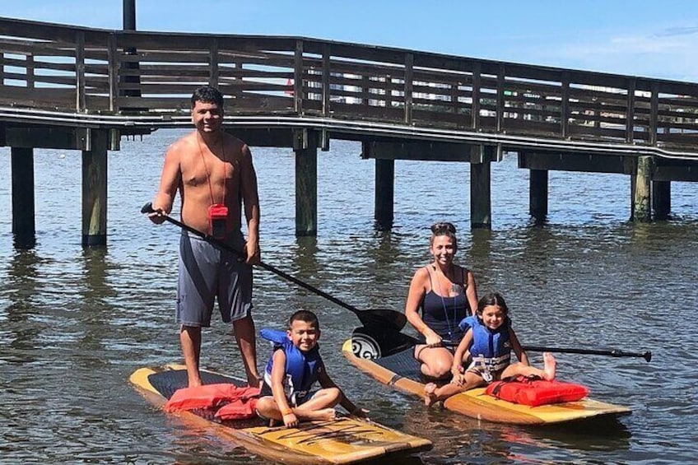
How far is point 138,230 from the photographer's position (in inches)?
841

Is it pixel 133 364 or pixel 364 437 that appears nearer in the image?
pixel 364 437

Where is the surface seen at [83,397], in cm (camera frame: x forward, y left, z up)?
(902, 186, -115)

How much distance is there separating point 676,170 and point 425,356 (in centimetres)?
1480

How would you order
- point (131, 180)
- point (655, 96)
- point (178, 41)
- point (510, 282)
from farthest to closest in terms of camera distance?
1. point (131, 180)
2. point (655, 96)
3. point (178, 41)
4. point (510, 282)

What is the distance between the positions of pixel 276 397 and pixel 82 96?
1086cm

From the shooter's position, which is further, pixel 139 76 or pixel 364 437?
pixel 139 76

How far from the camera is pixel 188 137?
8.02 m

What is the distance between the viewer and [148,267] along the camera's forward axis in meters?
16.2

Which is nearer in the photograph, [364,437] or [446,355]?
[364,437]

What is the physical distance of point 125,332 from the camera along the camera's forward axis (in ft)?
38.4

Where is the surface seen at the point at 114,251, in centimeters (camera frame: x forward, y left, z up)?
(1784, 326, -26)

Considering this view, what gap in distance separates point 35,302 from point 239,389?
242 inches

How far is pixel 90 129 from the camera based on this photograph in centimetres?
1745

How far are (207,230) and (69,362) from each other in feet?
9.56

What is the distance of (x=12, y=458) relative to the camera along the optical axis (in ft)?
24.6

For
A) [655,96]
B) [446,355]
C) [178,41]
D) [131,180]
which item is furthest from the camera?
[131,180]

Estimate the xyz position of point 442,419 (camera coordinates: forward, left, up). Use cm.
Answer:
(830, -60, -121)

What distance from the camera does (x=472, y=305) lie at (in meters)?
8.90

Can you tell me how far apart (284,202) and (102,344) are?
717 inches

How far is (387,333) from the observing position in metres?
9.60

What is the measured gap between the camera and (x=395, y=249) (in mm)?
18359

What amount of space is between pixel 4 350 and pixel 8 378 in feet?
3.94
